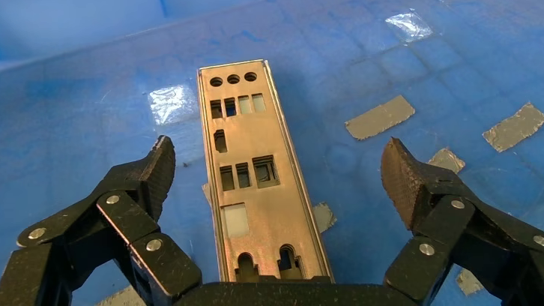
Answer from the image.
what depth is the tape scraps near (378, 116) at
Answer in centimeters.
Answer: 21
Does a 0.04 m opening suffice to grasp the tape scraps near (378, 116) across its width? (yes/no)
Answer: Yes
